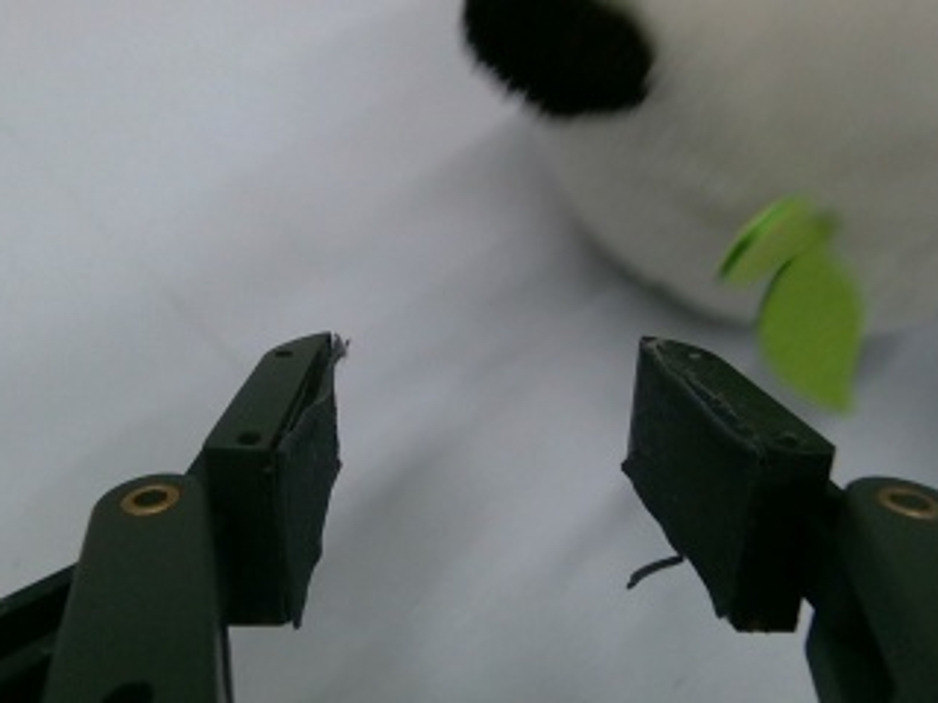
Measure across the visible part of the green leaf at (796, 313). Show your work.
Physical size ≈ 2.1 cm
Edges: (759, 334), (854, 281)
Size in pixels = √((854 - 759)² + (334 - 281)²) = 109 px
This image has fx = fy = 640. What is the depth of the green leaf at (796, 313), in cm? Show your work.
Distance = focal length · physical size / size in pixels = 640 · 2.1 / 109 = 12.3 cm
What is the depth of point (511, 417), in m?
0.15
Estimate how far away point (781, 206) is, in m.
0.12
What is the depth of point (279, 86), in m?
0.20
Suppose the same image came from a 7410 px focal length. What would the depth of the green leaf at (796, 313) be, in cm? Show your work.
Distance = focal length · physical size / size in pixels = 7410 · 2.1 / 109 = 142.8 cm
